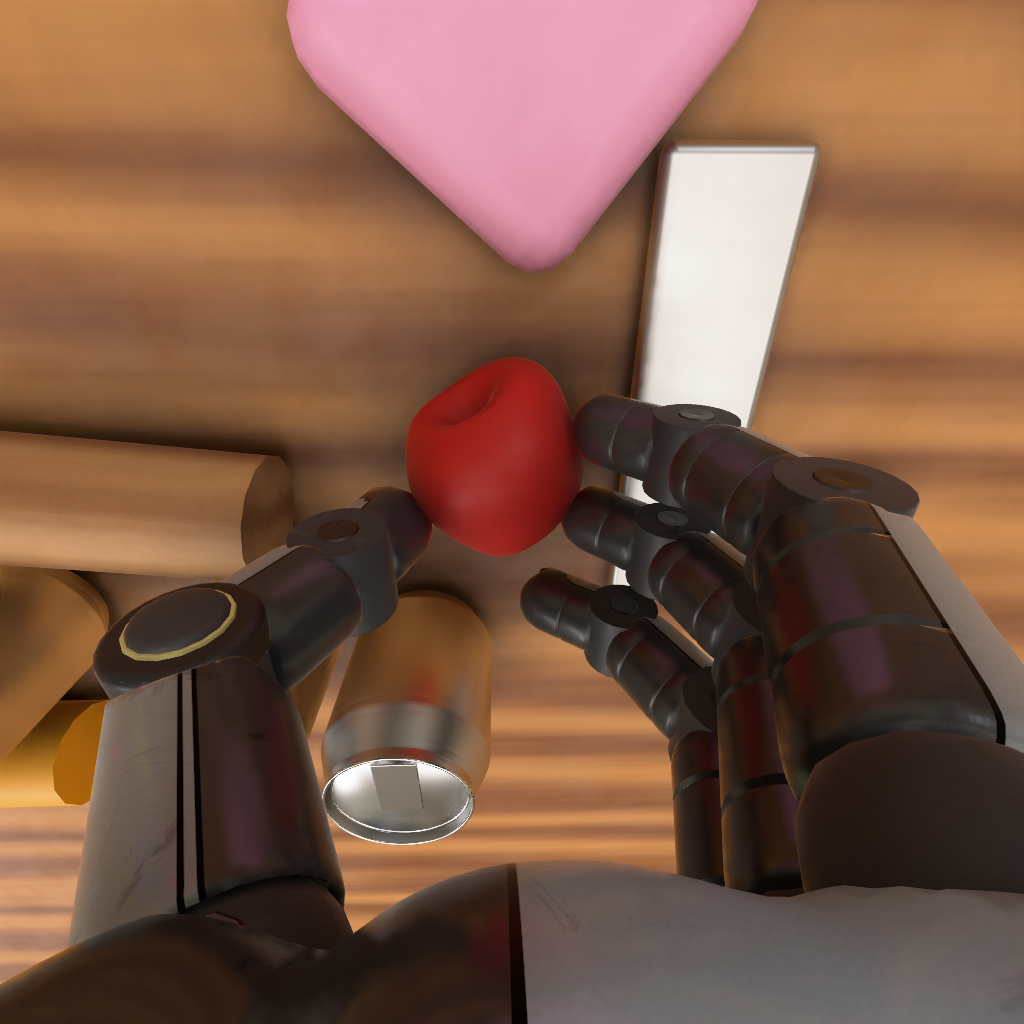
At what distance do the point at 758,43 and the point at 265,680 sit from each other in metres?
0.19

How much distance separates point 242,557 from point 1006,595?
12.64 inches

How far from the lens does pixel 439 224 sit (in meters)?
0.14

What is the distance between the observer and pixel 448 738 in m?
0.15

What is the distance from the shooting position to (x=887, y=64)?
0.427ft

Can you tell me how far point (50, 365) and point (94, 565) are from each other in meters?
0.07

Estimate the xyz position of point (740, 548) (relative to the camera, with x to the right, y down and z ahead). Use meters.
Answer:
(0.048, 0.008, 0.102)

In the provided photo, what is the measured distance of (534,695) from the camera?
0.25 meters

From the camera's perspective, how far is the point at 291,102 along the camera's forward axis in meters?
0.13

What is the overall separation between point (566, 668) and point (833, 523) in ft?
0.60

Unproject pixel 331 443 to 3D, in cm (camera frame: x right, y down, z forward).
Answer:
(-6.6, -2.5, 17.8)

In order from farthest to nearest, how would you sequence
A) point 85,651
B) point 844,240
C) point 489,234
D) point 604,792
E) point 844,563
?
1. point 604,792
2. point 85,651
3. point 844,240
4. point 489,234
5. point 844,563

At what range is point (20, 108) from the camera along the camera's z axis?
0.13 m

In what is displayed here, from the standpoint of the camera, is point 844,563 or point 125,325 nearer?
point 844,563

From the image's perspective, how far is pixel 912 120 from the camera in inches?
5.37

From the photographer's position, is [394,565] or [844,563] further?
[394,565]

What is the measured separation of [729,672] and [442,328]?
13.0 centimetres

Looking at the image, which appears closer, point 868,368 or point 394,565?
point 394,565

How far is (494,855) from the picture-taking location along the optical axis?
0.33 metres

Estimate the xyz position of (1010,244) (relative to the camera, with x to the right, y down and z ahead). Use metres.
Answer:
(0.156, -0.084, 0.153)

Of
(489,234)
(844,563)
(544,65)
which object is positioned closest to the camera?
(844,563)

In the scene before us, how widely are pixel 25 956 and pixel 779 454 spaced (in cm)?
62.5

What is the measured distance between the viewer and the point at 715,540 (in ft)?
0.42
